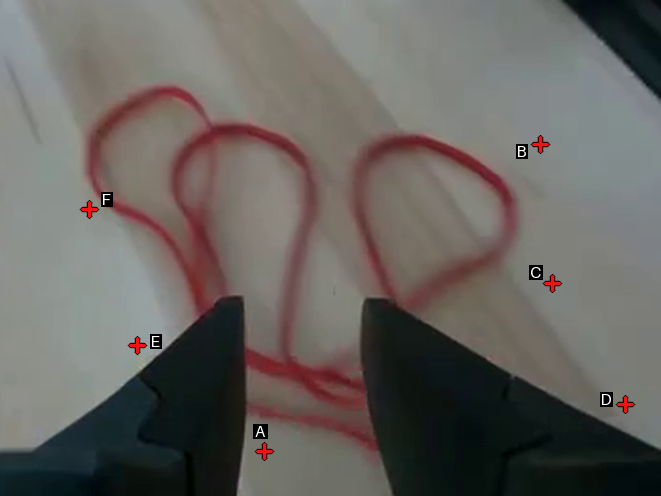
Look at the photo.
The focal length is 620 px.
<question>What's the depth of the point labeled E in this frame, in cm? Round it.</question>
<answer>14 cm</answer>
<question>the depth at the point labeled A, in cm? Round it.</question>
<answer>14 cm</answer>
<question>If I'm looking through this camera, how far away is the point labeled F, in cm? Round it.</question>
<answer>15 cm</answer>
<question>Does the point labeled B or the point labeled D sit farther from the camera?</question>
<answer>The point labeled B</answer>
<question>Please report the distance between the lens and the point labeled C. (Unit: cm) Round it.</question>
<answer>15 cm</answer>
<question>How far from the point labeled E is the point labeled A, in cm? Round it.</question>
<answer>4 cm</answer>
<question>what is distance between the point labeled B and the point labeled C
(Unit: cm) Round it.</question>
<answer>4 cm</answer>
